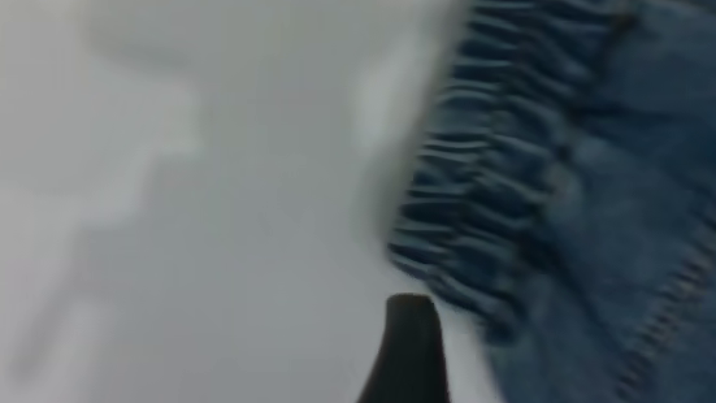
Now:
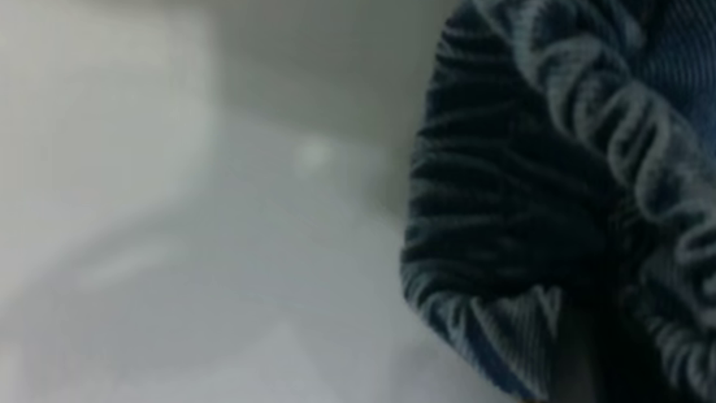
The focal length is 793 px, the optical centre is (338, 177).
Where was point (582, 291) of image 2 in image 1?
on the gripper
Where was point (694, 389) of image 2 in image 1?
on the gripper
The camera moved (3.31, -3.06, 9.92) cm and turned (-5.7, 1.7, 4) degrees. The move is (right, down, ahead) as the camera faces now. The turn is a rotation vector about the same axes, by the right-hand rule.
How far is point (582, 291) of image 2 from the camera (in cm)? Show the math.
Same point in image 1: it moves with the camera, so can't triangulate
Estimated depth ≈ 12.5 cm
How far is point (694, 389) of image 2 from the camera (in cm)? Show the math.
Same point in image 1: it moves with the camera, so can't triangulate
Estimated depth ≈ 9.8 cm
